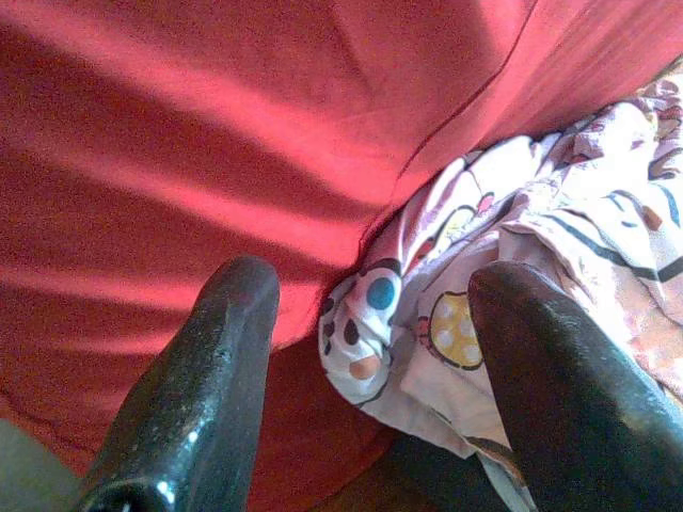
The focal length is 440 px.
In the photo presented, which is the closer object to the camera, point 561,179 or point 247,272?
point 247,272

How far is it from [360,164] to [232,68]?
0.367 feet

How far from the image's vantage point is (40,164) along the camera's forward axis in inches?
4.48

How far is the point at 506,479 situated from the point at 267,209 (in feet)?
1.43

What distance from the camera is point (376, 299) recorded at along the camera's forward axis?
0.38 meters

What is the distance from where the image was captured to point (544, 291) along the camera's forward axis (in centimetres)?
8.0

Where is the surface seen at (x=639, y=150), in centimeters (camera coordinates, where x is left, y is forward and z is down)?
(-34.2, 48.5, -11.9)

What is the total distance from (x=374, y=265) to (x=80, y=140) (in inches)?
11.72

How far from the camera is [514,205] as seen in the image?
43.8cm

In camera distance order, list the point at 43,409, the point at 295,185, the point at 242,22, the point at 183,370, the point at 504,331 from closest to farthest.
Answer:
the point at 183,370 → the point at 504,331 → the point at 242,22 → the point at 295,185 → the point at 43,409

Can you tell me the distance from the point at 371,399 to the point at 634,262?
0.27 metres

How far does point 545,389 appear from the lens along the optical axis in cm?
6.9

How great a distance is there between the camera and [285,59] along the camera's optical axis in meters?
0.13

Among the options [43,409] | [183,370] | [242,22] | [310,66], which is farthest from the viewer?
[43,409]

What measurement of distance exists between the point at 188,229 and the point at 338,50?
0.09 metres

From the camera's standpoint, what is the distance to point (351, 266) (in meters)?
0.39

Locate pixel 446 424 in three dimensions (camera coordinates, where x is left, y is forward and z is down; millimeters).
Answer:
(-98, 397, 158)

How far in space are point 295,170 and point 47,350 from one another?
13.8 centimetres

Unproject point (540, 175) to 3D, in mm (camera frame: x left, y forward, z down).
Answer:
(-220, 472, -88)

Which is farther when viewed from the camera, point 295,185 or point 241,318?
point 295,185

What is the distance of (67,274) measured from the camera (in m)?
0.15

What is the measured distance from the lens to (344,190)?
233mm
